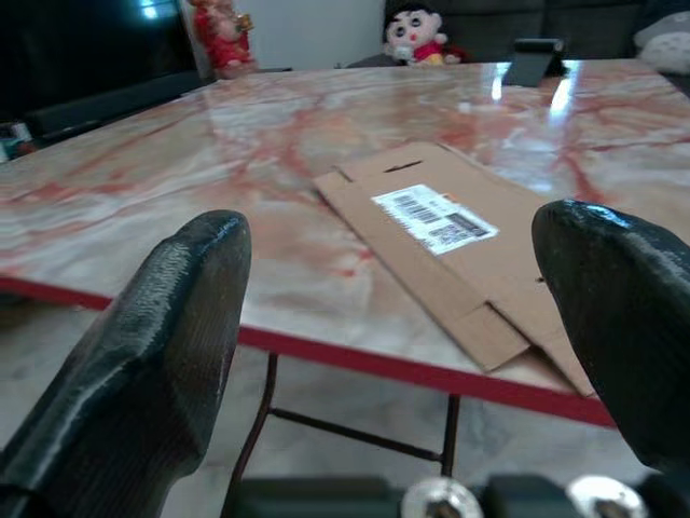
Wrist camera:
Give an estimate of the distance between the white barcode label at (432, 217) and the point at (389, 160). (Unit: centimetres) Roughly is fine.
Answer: Straight line: 13 cm.
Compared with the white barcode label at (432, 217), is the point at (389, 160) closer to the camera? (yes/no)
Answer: no
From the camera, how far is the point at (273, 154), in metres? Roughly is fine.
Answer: 0.50 m.
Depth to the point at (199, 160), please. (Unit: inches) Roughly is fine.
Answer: It's roughly 20 in from the lens.
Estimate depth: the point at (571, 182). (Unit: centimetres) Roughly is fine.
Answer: Looks like 37 cm.
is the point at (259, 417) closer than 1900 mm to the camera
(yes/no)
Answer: yes
